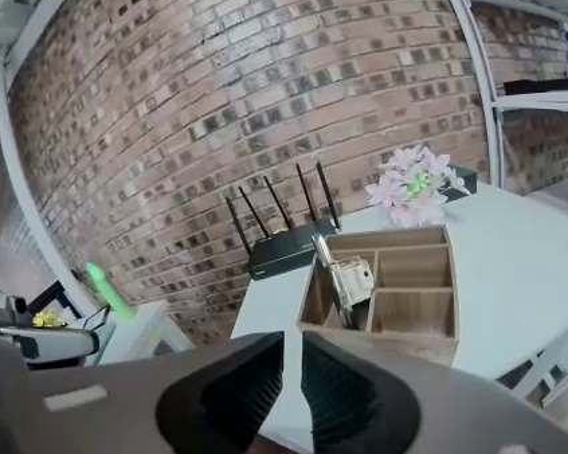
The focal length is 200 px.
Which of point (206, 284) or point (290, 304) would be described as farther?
point (206, 284)

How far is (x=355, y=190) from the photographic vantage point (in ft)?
2.16

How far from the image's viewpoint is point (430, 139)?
0.56 meters

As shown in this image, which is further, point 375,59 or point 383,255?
point 375,59

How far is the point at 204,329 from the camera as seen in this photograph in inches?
39.97

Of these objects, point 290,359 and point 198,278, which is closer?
point 290,359

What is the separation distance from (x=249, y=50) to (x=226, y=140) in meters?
0.30

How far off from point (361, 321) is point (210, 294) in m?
0.83

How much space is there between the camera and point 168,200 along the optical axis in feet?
2.44

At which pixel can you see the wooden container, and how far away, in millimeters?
[400,341], 178 millimeters

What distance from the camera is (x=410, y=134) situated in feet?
1.85

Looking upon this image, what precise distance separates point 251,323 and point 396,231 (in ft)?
1.04

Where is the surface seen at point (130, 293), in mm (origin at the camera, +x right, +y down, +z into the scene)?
(-877, 369, 983)

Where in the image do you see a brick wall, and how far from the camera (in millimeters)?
(246,58), 532 millimeters

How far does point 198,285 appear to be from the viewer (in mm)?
889

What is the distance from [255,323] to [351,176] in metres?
0.52

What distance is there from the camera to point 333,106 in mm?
566

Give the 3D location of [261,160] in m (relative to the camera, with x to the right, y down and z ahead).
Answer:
(-0.076, -0.219, 0.655)

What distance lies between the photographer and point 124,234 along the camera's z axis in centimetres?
83.2
